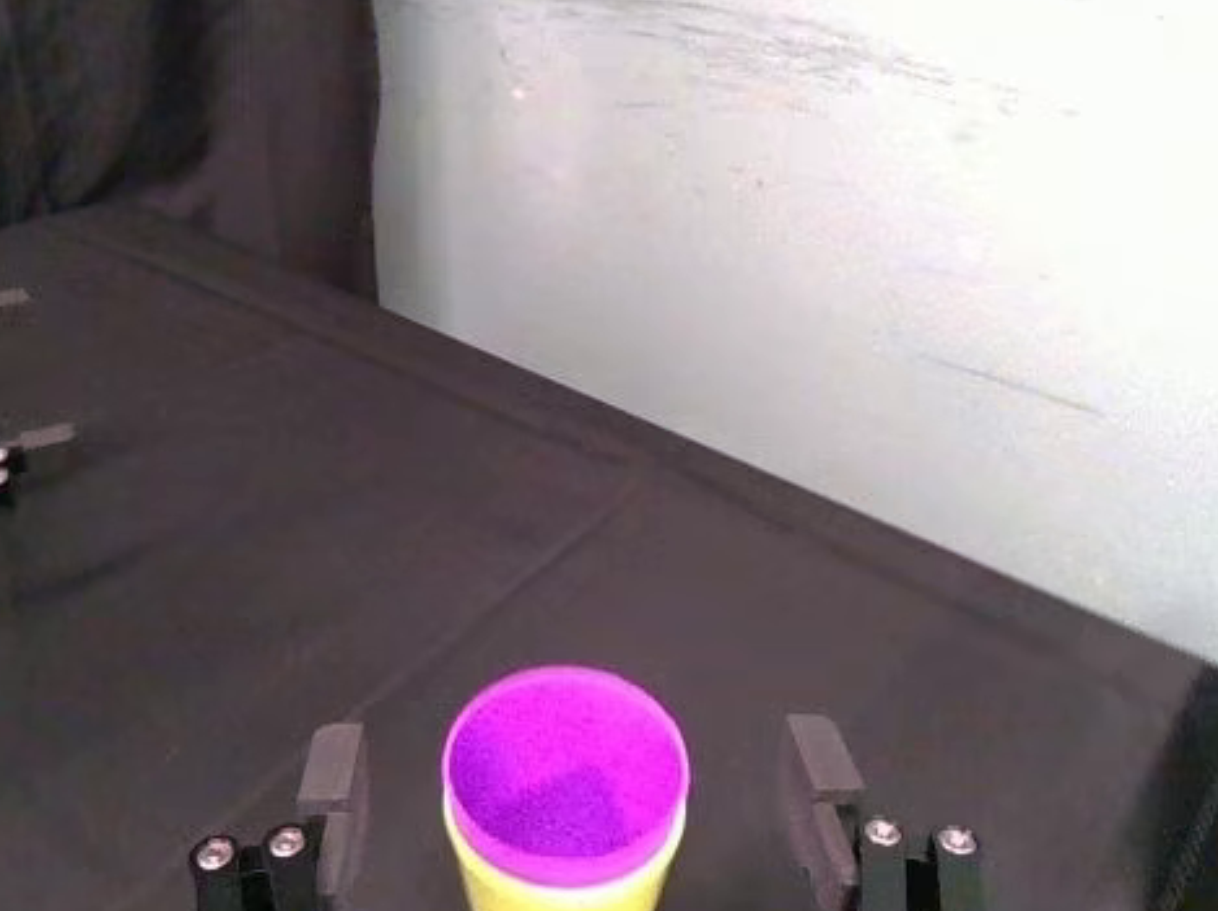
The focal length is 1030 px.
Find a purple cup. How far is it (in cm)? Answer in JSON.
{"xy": [564, 761], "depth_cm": 28.6}
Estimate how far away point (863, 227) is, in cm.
71.8
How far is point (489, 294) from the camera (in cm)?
102.6
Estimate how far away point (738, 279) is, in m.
0.811
